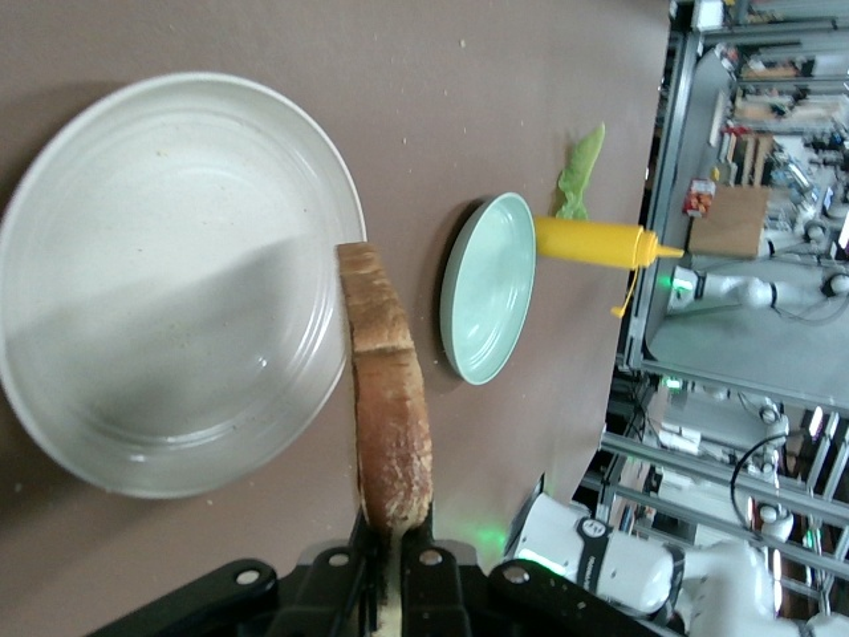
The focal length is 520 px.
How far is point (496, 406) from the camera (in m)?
0.701
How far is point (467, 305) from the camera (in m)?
0.536
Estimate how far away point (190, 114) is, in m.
0.226
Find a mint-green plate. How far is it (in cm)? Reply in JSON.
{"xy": [486, 287], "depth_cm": 56.7}
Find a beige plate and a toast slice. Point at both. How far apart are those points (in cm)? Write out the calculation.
Beige plate: pixel (78, 438), depth ~ 21.1 cm
Toast slice: pixel (389, 406), depth ~ 12.4 cm
Difference in the image plane ~ 13.8 cm
Depth difference = 21.1 - 12.4 = 8.7 cm
Straight-line distance = sqrt(difference in the image plane**2 + depth difference**2) = sqrt(13.8**2 + 8.7**2) = 16.3 cm
